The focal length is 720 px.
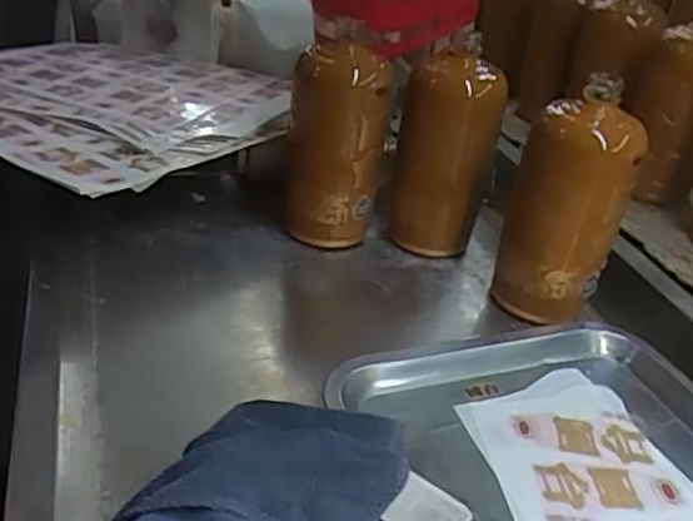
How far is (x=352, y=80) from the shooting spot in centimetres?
62.2

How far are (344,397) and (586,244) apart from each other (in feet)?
0.74

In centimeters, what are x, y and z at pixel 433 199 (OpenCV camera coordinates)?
(7.8, -5.4, 64.7)

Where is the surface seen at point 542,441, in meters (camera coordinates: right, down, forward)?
(0.127, 0.117, 0.469)

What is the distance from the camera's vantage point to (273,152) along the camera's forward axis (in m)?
0.72

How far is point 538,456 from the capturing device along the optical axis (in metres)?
0.46

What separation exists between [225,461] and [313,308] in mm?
243

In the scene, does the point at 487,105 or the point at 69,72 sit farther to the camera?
the point at 69,72

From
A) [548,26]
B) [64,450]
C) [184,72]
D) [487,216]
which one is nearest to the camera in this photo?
[64,450]

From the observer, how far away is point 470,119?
2.058 feet

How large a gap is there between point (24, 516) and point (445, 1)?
23.55 inches

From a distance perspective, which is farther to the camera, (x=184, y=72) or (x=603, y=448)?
(x=184, y=72)

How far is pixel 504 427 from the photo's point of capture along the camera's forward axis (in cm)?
47.6

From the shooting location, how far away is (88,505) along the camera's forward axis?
38.3 centimetres

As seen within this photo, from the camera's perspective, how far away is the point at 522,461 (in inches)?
17.69

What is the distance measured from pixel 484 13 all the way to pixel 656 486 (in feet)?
2.79

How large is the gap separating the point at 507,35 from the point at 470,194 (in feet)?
1.62

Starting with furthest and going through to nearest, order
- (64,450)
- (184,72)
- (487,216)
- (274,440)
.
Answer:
1. (184,72)
2. (487,216)
3. (64,450)
4. (274,440)

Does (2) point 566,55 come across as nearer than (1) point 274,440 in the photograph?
No

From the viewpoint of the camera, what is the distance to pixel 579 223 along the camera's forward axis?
55.1cm

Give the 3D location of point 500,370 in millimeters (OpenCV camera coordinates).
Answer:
(111, 79, 518)

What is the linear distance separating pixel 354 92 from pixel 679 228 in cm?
34.8

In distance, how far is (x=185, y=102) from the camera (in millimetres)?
715
